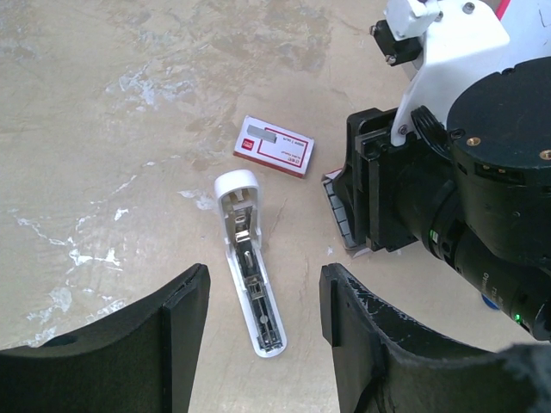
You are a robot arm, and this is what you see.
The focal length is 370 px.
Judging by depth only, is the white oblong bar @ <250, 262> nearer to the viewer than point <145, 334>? no
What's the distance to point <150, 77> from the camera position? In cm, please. around 35.1 centimeters
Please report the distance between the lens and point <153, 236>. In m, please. around 0.327 meters
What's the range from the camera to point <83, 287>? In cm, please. around 31.1 centimeters
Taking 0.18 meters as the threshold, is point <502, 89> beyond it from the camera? no
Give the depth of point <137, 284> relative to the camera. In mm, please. around 318 millimeters
